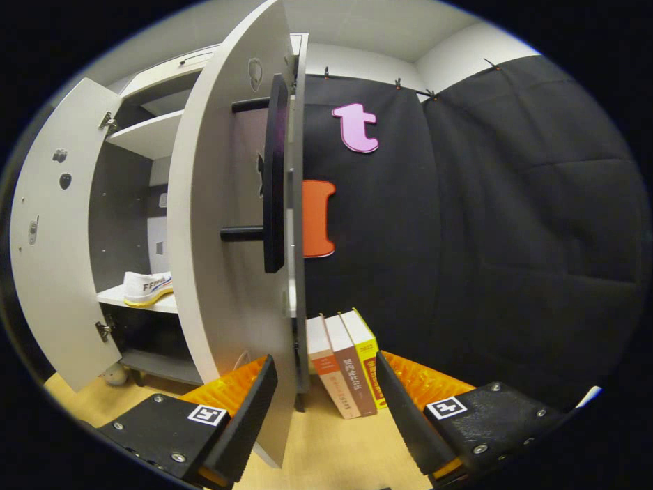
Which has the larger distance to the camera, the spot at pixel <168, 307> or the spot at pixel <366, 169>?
The spot at pixel <366, 169>
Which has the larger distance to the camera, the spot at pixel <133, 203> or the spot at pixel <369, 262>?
The spot at pixel <369, 262>
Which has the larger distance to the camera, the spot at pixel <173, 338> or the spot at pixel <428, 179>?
The spot at pixel <428, 179>
